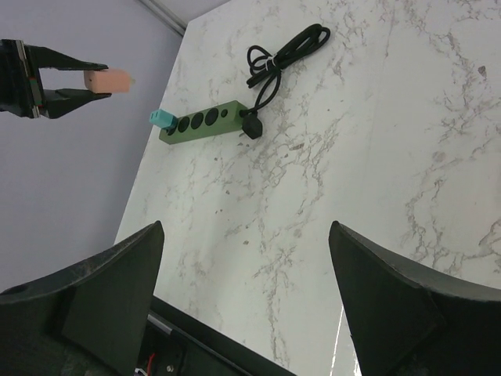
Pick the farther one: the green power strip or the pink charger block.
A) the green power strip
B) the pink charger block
A) the green power strip
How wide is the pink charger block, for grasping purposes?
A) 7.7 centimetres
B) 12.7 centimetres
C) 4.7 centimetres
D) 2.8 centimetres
D) 2.8 centimetres
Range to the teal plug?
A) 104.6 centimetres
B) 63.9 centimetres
B) 63.9 centimetres
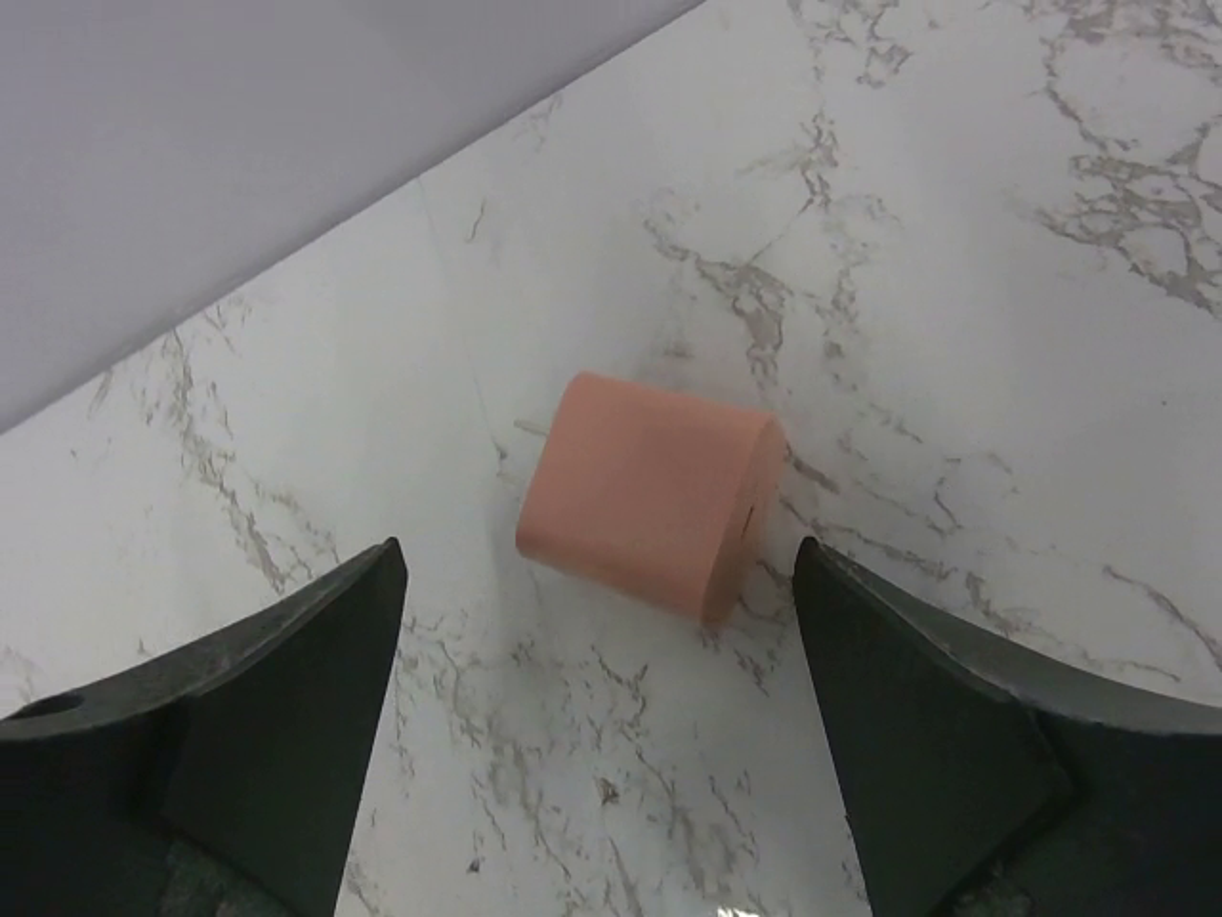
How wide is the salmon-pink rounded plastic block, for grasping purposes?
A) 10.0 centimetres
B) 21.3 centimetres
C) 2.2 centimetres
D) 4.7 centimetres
D) 4.7 centimetres
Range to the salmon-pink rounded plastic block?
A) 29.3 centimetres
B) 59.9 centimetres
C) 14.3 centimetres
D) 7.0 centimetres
C) 14.3 centimetres
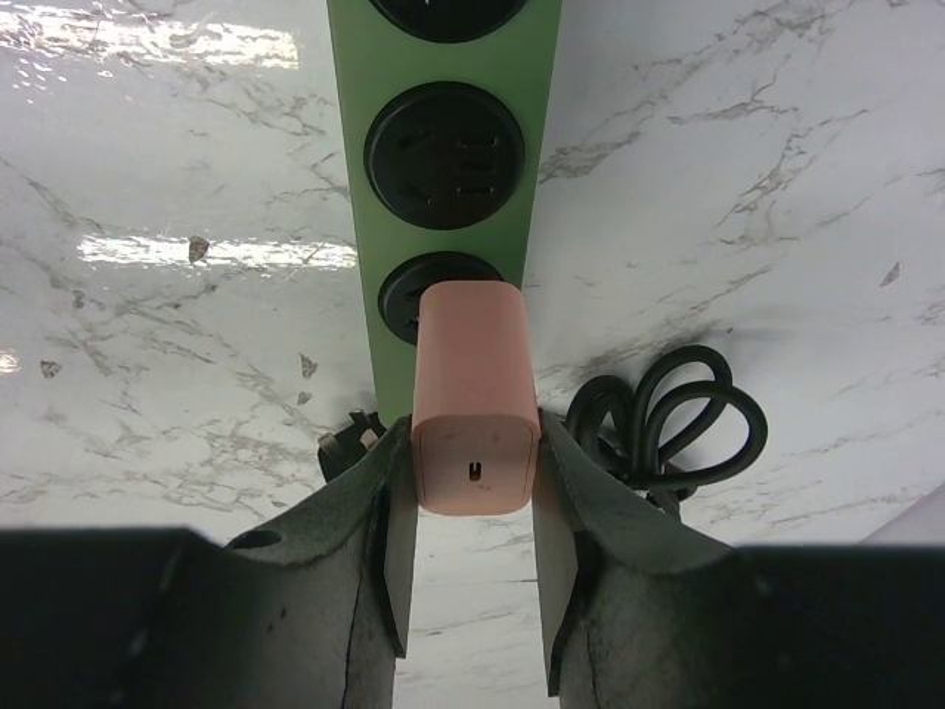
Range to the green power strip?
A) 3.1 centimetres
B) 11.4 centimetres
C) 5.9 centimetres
B) 11.4 centimetres
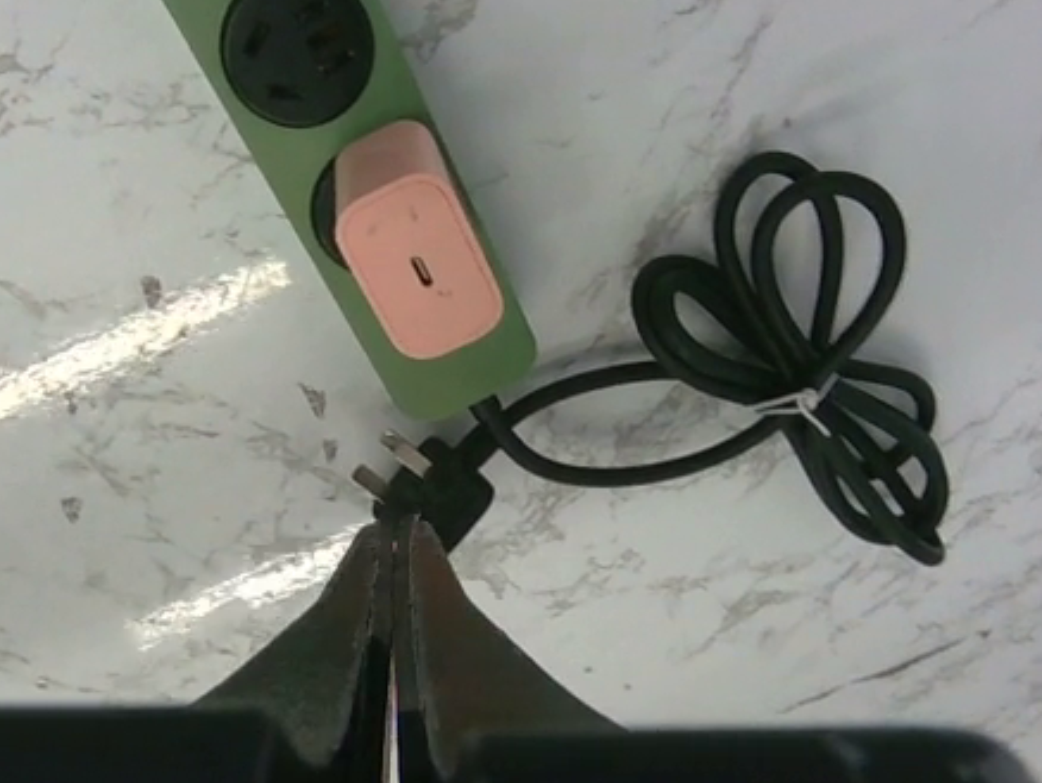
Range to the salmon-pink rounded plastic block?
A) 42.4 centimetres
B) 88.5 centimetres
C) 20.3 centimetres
C) 20.3 centimetres
